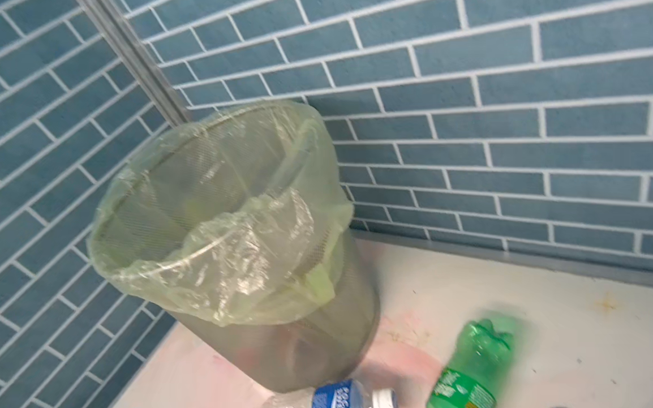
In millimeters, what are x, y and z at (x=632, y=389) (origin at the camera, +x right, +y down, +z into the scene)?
(306, 173, 357)

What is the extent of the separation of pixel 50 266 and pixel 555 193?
740 millimetres

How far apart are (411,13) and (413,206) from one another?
287 mm

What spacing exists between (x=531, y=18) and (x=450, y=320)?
0.341 metres

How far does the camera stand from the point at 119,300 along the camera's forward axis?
2.335 feet

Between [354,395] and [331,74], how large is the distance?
36.9 cm

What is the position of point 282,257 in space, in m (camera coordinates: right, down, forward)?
(-0.034, 0.041, 0.308)

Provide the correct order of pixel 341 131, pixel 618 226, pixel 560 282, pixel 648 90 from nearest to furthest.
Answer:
pixel 648 90, pixel 618 226, pixel 560 282, pixel 341 131

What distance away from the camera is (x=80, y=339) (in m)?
0.667

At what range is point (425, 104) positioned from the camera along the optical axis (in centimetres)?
45.8

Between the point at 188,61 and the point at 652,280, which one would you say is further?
the point at 188,61

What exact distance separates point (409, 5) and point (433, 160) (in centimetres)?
19.3

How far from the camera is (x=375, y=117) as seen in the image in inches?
20.30

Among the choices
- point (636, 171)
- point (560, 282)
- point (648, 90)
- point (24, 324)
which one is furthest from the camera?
point (24, 324)

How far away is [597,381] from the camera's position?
37.5 cm

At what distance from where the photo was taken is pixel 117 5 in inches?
25.90

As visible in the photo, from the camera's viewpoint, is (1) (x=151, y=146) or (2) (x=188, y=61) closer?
(1) (x=151, y=146)

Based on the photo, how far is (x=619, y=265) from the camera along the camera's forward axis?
46.4 cm

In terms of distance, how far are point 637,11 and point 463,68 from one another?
0.149 meters

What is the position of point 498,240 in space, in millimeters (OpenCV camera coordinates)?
(258, 51, 551)

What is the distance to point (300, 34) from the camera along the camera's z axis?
490 mm

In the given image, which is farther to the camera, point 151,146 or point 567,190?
point 151,146

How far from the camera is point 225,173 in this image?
0.560m
